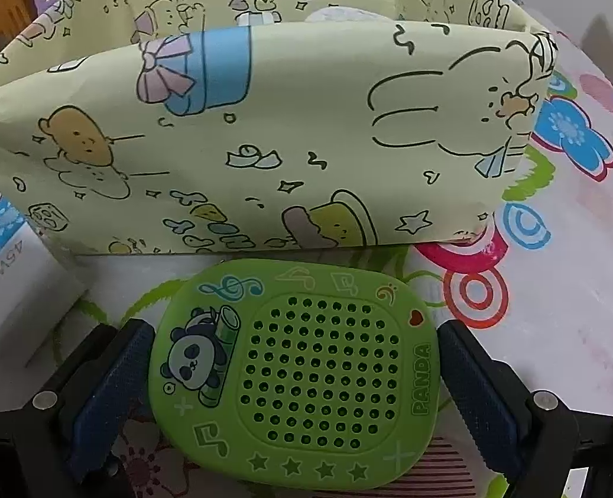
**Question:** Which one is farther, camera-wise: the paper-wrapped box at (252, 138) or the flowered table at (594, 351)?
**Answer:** the flowered table

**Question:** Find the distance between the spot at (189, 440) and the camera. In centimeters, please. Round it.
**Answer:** 9 centimeters

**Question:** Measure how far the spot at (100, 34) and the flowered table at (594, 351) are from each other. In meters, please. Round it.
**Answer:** 0.30 meters

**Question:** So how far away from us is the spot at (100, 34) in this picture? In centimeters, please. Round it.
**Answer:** 16 centimeters

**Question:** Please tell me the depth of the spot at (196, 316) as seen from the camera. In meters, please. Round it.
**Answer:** 0.11 meters

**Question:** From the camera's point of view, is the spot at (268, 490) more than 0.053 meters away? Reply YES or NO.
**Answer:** YES

